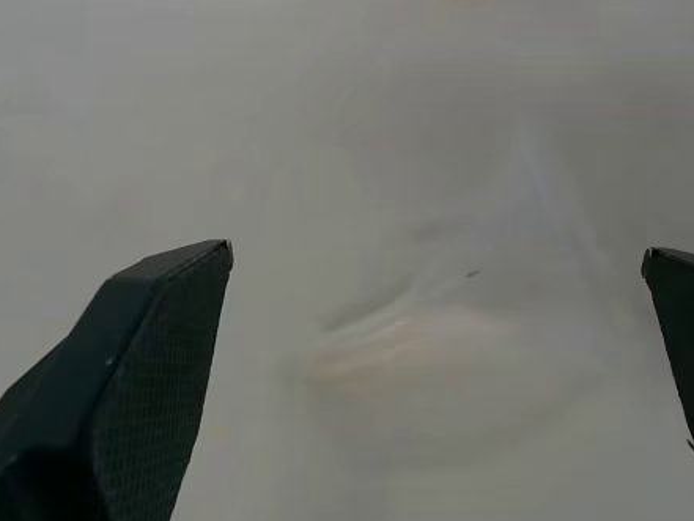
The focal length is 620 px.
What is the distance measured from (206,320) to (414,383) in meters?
0.07

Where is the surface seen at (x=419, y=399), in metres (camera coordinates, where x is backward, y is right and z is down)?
(-0.144, 0.017, 0.032)

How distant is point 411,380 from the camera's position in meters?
0.15

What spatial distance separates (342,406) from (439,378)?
2.4 cm

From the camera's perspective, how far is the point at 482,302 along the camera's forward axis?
152mm

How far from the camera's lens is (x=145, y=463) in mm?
69

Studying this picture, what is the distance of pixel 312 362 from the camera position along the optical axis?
0.502ft

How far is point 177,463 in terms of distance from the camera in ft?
0.26

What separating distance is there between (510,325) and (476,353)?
11mm

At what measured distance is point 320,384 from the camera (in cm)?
14.9

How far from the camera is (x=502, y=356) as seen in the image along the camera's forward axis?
143 mm

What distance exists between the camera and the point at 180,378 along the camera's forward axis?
7.9 centimetres

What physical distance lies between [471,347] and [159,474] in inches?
3.56

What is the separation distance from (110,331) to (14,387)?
0.034 ft

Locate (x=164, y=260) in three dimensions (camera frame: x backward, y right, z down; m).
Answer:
(-0.087, -0.025, 0.000)

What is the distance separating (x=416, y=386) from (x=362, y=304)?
0.084ft

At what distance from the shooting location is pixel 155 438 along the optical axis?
0.236ft

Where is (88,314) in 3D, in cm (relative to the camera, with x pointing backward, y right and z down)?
(-7.1, -2.9, 0.6)
